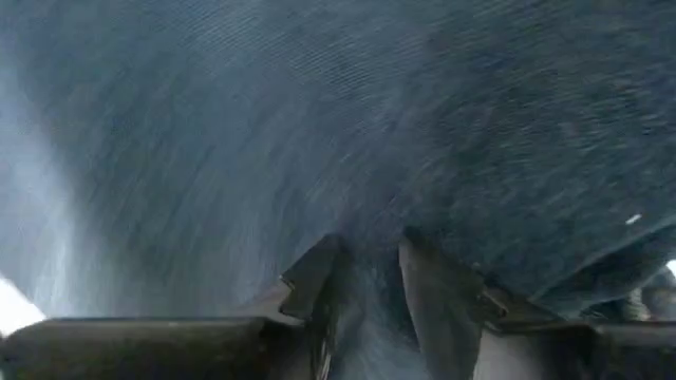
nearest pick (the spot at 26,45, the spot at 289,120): The spot at 289,120.
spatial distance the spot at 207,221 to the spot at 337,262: 60 mm.
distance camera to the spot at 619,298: 90 mm.
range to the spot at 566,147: 91 mm.
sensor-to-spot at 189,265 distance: 129 mm.
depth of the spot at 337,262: 88 mm.
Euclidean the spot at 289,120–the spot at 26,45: 111 mm.
